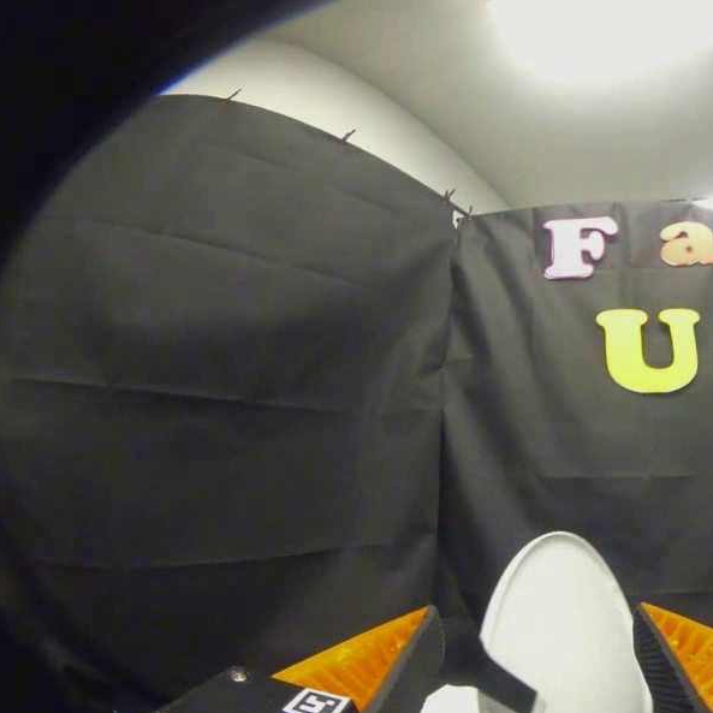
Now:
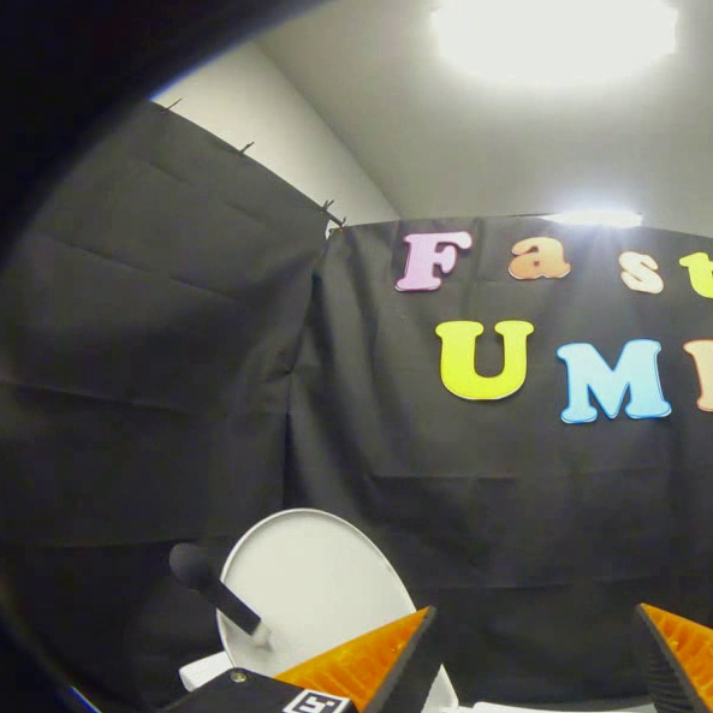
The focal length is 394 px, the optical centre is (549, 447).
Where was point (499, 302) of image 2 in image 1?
[657, 290]
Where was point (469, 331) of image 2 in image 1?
[633, 320]
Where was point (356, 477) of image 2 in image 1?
[522, 479]
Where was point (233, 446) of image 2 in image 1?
[383, 447]
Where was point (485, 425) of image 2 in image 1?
[658, 419]
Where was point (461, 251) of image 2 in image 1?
[608, 237]
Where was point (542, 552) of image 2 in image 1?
out of view
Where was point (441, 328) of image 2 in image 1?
[603, 318]
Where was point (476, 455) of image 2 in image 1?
[655, 452]
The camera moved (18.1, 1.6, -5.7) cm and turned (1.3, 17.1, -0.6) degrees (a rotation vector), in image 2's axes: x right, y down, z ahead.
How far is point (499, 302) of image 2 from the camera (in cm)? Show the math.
Same point in image 1: (657, 290)
Lens distortion: too large to triangulate
Depth by eye ≈ 126.5 cm
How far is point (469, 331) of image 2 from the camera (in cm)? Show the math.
Same point in image 1: (633, 320)
Lens distortion: too large to triangulate
Depth by eye ≈ 121.7 cm
